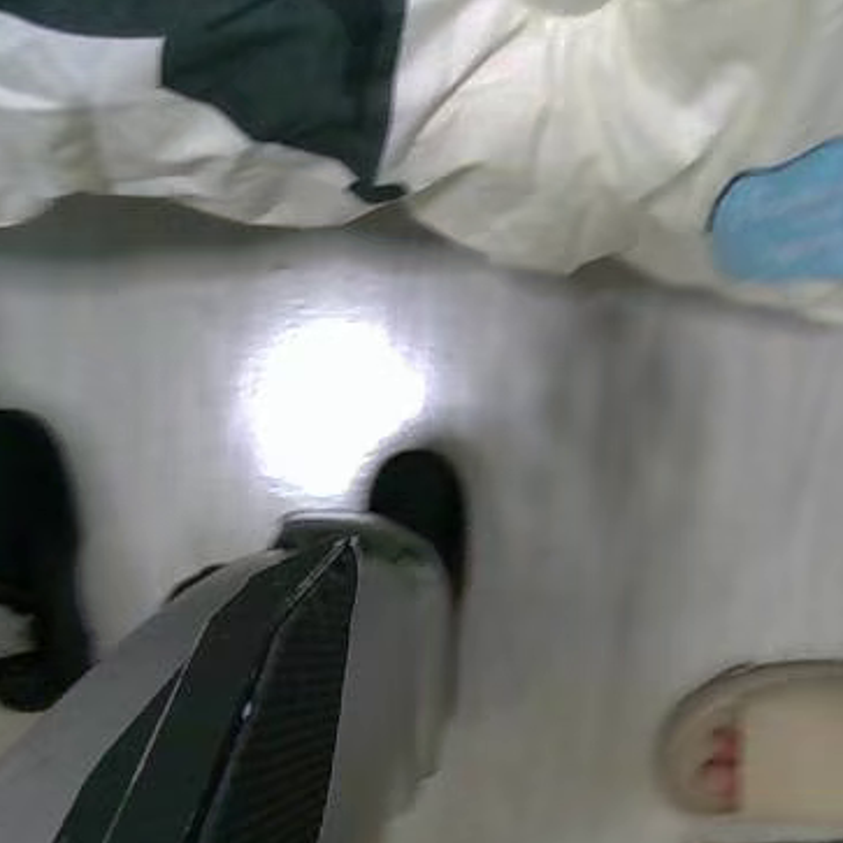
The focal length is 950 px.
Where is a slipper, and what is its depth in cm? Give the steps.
Pixel: (800, 711)
Endpoints: (796, 820), (808, 663)
Size in pixels = √((808 − 796)² + (820 − 663)²) = 157 px
Actual size ≈ 11.4 cm
Distance = focal length × actual size ÷ size in pixels = 950 × 11.4 ÷ 157 = 69.0 cm
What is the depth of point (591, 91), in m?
0.31
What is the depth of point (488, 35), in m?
0.30
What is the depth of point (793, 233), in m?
0.34
